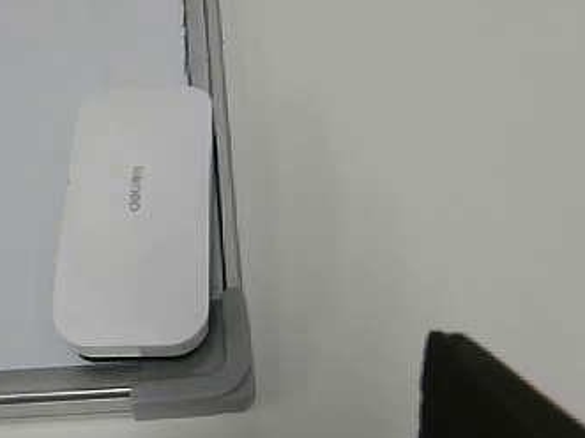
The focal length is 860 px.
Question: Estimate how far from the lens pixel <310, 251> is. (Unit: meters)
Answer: 0.38 meters.

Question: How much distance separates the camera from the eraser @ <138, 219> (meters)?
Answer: 0.35 meters.

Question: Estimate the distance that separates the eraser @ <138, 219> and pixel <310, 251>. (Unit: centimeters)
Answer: 8 centimeters.

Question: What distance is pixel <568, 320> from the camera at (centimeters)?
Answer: 37 centimeters.

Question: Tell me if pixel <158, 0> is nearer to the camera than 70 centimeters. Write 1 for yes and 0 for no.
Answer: 1

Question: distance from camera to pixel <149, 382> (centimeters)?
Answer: 33 centimeters.

